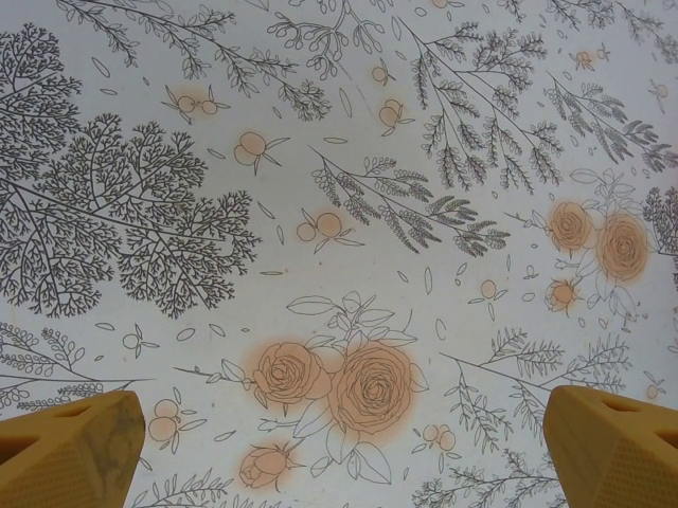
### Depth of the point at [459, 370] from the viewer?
About 8.1 in.

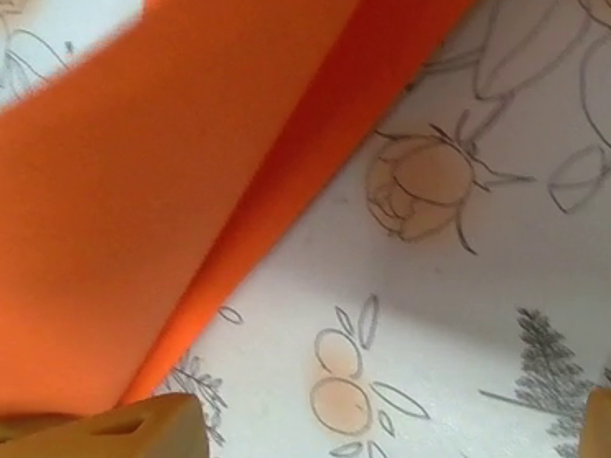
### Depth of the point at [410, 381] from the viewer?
About 4.3 in.

